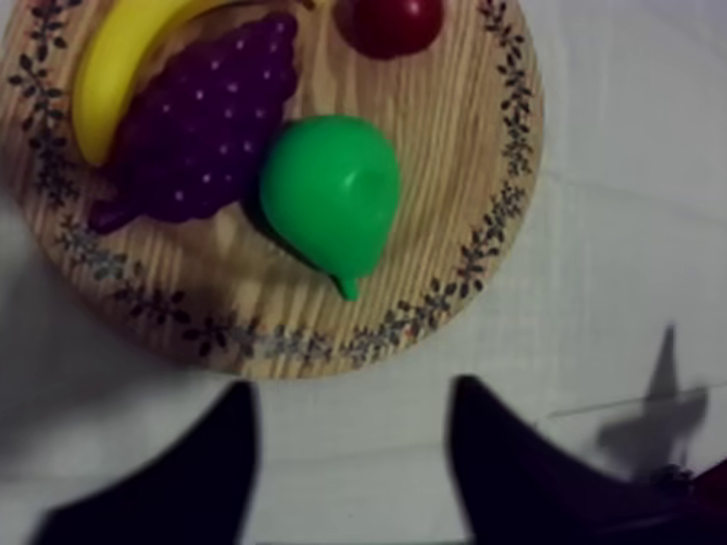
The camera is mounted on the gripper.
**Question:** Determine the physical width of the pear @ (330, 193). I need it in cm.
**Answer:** 6.8 centimeters

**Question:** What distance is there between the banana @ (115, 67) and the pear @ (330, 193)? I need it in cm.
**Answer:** 11.7 centimeters

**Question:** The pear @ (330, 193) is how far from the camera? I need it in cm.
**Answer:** 25.2 centimeters

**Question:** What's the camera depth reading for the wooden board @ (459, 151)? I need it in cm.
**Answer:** 33.9 centimeters

